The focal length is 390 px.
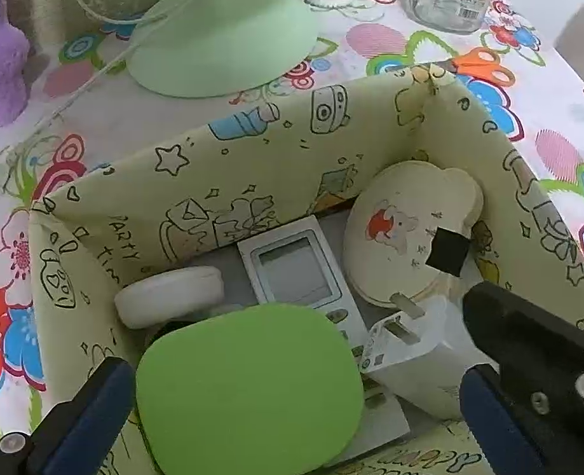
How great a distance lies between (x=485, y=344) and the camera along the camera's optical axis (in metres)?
0.08

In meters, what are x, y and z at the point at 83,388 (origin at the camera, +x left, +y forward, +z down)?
(0.054, 0.085, 0.039)

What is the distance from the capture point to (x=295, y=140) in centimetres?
15.8

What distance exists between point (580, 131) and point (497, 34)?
5.54 inches

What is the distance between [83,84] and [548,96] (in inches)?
16.96

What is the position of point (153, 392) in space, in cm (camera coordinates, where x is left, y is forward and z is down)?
(5.5, 13.9, 6.1)

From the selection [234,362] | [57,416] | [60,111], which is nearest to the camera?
[57,416]

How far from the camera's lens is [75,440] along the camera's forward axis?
6.9 centimetres

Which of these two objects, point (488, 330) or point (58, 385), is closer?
point (488, 330)

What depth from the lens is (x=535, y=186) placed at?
0.437 ft

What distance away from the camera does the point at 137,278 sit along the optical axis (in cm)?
19.5

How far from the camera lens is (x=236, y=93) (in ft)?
0.94

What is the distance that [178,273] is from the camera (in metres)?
0.16

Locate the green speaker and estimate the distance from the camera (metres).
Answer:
(250, 399), 0.144 metres

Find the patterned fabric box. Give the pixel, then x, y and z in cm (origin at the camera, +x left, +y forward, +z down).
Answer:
(226, 161), at (2.6, 15.3, -3.1)

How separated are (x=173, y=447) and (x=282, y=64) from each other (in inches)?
10.83

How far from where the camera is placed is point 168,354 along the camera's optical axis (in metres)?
0.15

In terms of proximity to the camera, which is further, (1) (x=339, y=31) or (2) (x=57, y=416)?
(1) (x=339, y=31)

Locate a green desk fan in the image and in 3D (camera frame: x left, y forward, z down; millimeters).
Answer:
[222,42], at (56, 284, -158)

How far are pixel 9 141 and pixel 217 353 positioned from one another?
0.952 feet
